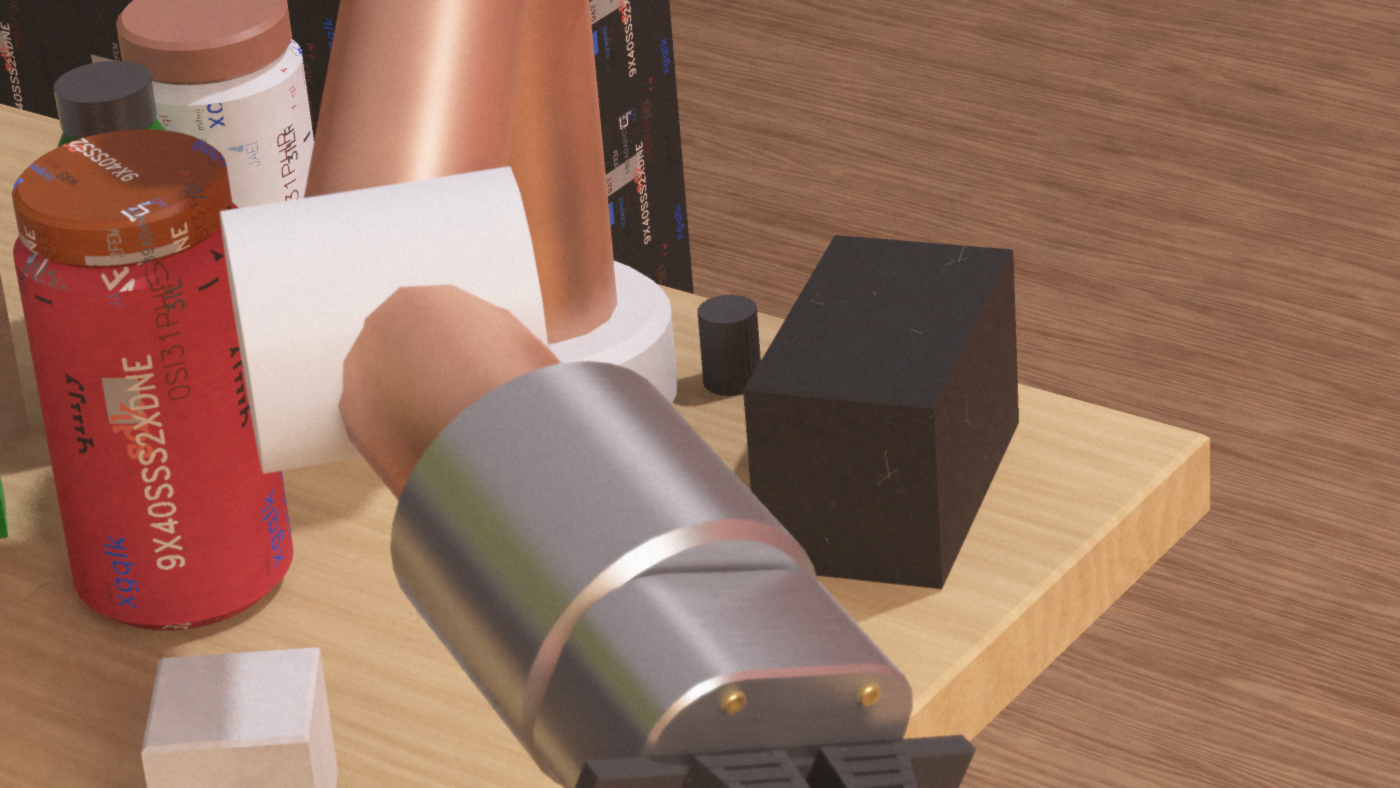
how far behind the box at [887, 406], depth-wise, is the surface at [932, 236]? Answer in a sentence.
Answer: The depth offset of the surface at [932, 236] relative to the box at [887, 406] is 199.1 centimeters.
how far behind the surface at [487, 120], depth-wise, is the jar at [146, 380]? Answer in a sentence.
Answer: The depth offset of the jar at [146, 380] relative to the surface at [487, 120] is 16.4 centimeters.
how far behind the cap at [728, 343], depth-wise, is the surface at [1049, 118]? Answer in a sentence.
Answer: The depth offset of the surface at [1049, 118] relative to the cap at [728, 343] is 204.0 centimeters.
